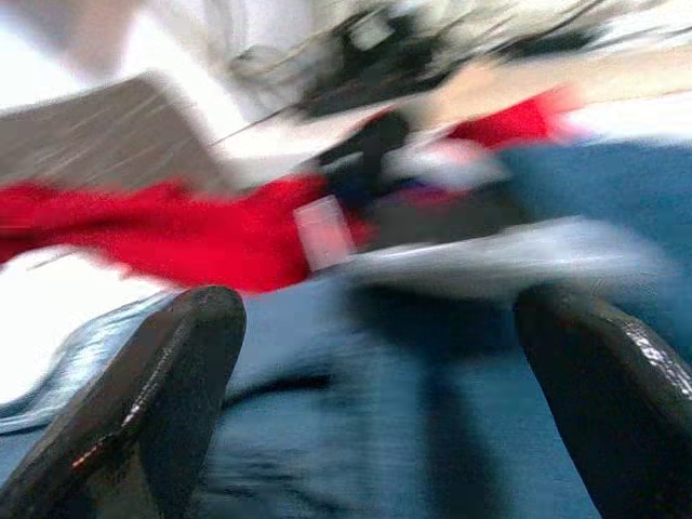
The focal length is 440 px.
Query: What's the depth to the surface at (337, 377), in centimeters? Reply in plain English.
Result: The range from the camera to the surface at (337, 377) is 12.6 centimeters.
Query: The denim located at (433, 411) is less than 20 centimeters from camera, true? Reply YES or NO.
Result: YES.
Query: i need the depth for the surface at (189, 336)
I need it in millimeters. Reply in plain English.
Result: The camera sees the surface at (189, 336) at a depth of 73 millimeters.
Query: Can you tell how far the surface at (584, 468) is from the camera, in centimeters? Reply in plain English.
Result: The distance between the lens and the surface at (584, 468) is 7.9 centimeters.
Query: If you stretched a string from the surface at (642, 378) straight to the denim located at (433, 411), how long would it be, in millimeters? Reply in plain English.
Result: The actual distance between the surface at (642, 378) and the denim located at (433, 411) is close to 64 millimeters.
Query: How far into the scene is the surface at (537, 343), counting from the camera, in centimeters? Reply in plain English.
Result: Relative to the camera, the surface at (537, 343) sits at a depth of 9.4 centimeters.
